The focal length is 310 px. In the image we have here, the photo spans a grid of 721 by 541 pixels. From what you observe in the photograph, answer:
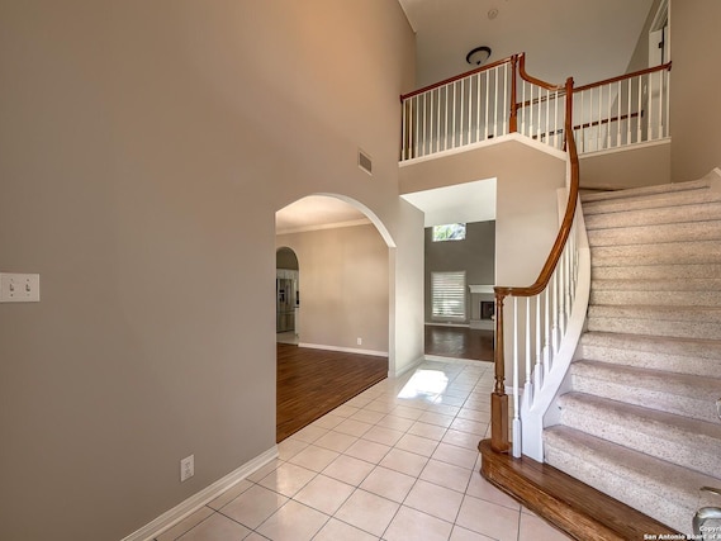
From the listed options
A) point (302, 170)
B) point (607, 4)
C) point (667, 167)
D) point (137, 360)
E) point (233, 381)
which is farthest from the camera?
point (607, 4)

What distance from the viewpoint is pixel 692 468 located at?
1602mm

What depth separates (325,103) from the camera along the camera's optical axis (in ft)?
9.76

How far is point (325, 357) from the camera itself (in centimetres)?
554

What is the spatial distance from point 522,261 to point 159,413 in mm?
3828

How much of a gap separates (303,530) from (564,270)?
247 cm

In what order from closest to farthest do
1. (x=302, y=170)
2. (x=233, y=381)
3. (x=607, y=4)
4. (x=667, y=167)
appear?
(x=233, y=381) → (x=302, y=170) → (x=667, y=167) → (x=607, y=4)

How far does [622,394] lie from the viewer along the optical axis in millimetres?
1976

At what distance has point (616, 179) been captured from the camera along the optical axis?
391 centimetres

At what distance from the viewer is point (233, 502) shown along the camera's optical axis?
186cm

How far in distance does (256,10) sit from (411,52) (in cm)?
368

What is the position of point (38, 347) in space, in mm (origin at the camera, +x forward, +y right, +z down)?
(1197, -1307, 312)

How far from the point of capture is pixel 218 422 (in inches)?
76.3

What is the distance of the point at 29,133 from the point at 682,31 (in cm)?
591

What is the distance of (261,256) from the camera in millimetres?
2255

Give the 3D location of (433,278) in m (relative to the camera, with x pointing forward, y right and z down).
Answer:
(10.93, 2.51, 0.26)

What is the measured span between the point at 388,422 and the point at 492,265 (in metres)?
7.98

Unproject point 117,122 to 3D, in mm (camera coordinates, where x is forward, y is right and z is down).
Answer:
(1457, -1189, -722)

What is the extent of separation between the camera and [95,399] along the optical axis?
1368mm

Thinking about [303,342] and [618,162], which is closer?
[618,162]

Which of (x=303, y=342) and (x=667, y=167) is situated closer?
(x=667, y=167)

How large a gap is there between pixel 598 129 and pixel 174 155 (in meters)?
4.90

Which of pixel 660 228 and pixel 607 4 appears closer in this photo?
pixel 660 228
